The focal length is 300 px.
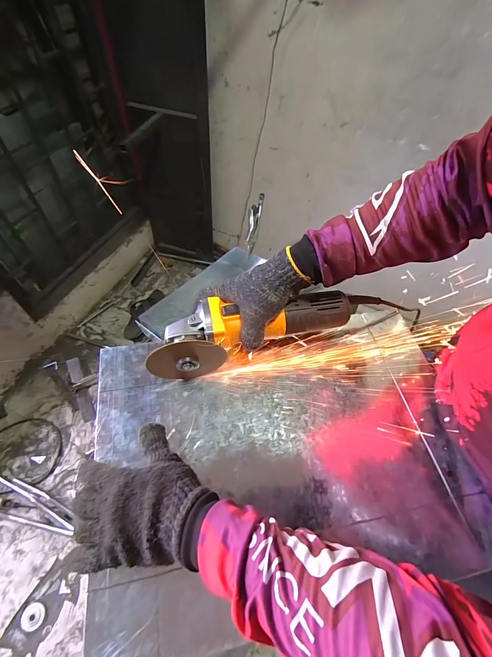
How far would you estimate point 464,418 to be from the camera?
1.118 feet

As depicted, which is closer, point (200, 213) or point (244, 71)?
point (244, 71)

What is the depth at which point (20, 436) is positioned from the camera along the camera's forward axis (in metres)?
1.099

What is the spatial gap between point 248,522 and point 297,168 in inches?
50.82

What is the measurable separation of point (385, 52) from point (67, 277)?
1398mm

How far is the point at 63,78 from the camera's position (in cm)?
107.5

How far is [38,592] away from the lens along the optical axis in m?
0.866

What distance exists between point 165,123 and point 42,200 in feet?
1.825

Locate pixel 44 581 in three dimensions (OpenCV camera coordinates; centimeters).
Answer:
(-59.9, 75.0, 88.5)

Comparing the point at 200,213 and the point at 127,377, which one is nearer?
the point at 127,377

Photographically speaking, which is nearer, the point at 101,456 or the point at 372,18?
the point at 101,456

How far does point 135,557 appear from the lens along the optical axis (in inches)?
11.83

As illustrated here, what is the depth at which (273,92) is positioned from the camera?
1042mm

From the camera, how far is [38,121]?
1018 mm

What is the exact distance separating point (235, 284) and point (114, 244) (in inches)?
52.03

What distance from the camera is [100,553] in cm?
29.9

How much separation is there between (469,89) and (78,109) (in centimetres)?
134.4

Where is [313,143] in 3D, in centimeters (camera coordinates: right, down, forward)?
(25.9, -70.6, 114.1)

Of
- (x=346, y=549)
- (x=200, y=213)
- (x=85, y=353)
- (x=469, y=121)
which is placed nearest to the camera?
(x=346, y=549)

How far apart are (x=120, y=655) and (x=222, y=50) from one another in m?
1.522

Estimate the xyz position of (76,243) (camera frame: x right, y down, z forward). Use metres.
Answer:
(-0.760, -0.381, 1.334)

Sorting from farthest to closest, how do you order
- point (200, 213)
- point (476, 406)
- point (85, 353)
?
point (200, 213)
point (85, 353)
point (476, 406)

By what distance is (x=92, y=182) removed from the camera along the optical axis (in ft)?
4.328
